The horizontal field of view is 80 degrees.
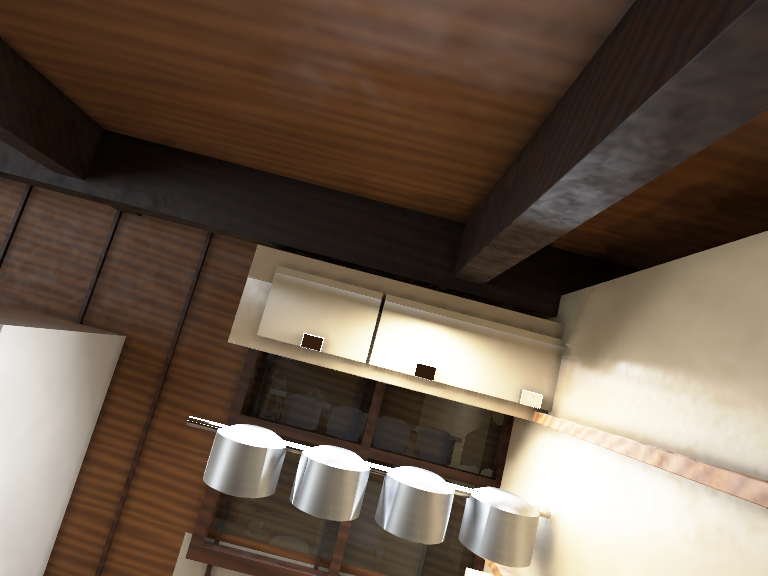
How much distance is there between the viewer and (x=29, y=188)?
1.789 meters

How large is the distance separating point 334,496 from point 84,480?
114.6 cm

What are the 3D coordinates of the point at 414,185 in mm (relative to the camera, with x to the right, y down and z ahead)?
(85, -287, 1277)

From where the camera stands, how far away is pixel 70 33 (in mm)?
955

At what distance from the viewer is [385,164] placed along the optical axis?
1.190 m

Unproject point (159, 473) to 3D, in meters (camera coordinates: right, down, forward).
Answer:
(-0.818, 0.676, 1.663)

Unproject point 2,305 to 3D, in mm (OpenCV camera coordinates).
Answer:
(-1391, 64, 1664)

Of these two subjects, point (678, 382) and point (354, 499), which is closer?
point (678, 382)

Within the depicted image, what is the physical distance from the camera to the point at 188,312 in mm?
1756

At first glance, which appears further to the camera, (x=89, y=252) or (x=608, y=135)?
(x=89, y=252)

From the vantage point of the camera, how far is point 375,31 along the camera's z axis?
720mm

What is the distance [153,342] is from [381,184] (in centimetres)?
108.3

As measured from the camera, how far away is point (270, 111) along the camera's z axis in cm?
106.7

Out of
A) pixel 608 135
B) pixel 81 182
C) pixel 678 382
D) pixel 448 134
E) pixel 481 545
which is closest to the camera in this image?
pixel 608 135

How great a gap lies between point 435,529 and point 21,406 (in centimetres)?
117.7

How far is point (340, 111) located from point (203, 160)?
684 millimetres

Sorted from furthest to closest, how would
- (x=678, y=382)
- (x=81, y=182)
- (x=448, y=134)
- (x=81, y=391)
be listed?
1. (x=81, y=391)
2. (x=81, y=182)
3. (x=448, y=134)
4. (x=678, y=382)

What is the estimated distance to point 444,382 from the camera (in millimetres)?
1303

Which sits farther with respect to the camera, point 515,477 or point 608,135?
point 515,477

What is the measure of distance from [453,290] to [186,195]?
0.899 meters

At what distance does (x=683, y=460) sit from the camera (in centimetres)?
70.7

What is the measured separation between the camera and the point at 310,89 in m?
0.931

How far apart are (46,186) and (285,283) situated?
2.893 feet
